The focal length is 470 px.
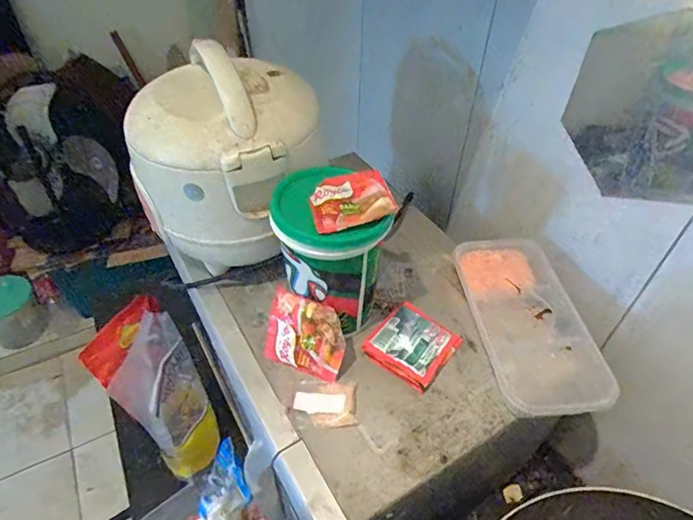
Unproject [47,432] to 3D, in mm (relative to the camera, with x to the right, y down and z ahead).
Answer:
(-982, 568, 1547)

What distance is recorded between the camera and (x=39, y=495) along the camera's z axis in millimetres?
1407

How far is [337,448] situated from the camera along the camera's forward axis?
42.7cm

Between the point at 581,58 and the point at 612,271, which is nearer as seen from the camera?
the point at 581,58

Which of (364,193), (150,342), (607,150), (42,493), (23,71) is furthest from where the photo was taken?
(42,493)

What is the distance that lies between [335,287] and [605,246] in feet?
1.027

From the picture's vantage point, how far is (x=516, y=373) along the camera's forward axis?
0.467m

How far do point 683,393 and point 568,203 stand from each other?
230mm

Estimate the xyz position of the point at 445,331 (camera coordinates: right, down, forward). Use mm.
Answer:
(105, 76, 502)

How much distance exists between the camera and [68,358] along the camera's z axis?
165.5cm

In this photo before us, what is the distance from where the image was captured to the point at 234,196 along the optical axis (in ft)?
1.486

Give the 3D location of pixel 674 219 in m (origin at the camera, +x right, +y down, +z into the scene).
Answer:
(0.305, -0.038, 0.437)

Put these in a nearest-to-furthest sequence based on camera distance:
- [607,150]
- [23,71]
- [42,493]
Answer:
1. [607,150]
2. [23,71]
3. [42,493]

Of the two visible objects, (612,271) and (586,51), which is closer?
(586,51)

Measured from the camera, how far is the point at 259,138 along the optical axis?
437mm

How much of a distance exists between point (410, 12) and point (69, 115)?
2.965 ft

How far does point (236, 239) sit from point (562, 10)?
39.5 cm

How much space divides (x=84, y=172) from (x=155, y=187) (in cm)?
109.8

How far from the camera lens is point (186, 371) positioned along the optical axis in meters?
0.607

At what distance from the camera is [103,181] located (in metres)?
1.452

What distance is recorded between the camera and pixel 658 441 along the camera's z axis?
0.513m

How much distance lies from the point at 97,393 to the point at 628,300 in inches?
63.21

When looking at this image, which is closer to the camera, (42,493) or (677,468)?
(677,468)
